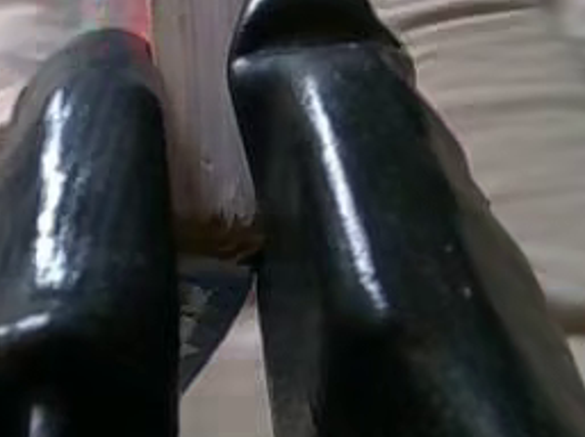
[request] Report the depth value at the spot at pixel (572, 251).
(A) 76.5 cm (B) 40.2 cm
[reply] B
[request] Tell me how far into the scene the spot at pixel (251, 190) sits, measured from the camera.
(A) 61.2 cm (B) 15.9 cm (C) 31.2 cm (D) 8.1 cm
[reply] D
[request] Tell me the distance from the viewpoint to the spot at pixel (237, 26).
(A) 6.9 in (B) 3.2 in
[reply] B
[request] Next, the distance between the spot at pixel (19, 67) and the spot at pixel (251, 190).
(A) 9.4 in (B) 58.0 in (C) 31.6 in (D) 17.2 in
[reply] D
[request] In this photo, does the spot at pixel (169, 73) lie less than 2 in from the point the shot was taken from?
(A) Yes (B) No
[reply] B
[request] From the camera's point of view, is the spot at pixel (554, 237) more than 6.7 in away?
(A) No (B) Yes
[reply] B
